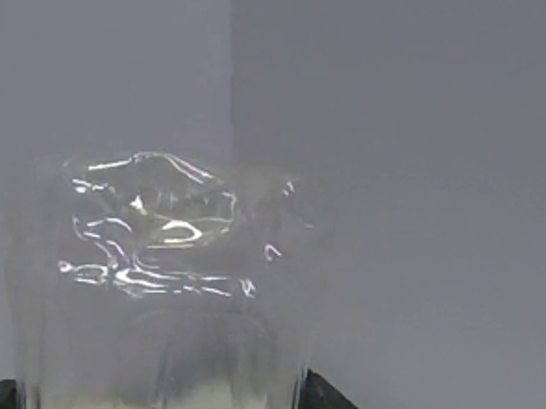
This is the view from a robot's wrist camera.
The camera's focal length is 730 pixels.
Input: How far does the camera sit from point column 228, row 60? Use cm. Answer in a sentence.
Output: The distance from the camera to point column 228, row 60 is 61.4 centimetres.
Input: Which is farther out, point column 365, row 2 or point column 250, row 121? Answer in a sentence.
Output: Between point column 365, row 2 and point column 250, row 121, the one lying at greater depth is point column 250, row 121.
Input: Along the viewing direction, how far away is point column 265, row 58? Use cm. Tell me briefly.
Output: The depth at point column 265, row 58 is 59.0 centimetres.
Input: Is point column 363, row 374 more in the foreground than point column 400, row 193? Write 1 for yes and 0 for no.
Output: 0
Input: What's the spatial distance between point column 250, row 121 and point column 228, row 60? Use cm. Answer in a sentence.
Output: Measured in 3D, the distance from point column 250, row 121 to point column 228, row 60 is 5.2 centimetres.
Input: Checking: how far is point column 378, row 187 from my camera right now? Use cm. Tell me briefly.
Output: Point column 378, row 187 sits 56.3 centimetres from the camera.
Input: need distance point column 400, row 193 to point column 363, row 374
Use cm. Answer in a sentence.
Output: Going straight from point column 400, row 193 to point column 363, row 374 covers 18.0 centimetres.
